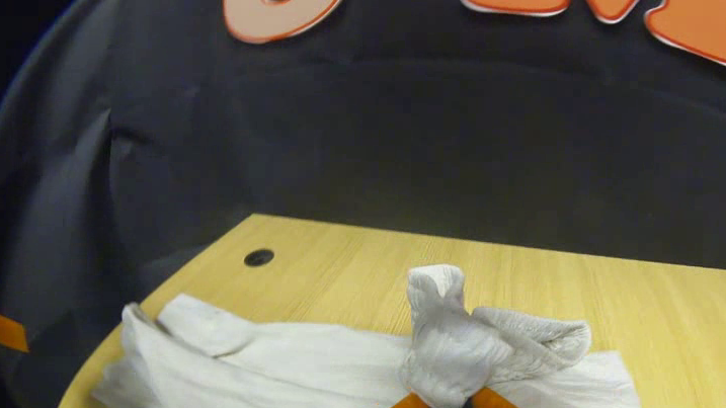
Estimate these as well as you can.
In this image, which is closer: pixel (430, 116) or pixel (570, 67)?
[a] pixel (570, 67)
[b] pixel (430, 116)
a
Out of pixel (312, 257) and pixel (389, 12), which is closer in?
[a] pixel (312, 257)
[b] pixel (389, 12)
b
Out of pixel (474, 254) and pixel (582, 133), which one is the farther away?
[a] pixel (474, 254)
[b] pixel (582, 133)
a
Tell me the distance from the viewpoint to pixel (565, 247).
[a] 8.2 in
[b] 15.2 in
b
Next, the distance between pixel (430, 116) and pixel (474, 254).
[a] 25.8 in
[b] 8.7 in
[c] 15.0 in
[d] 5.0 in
b
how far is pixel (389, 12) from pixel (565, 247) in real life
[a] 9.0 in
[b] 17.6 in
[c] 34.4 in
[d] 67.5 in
b
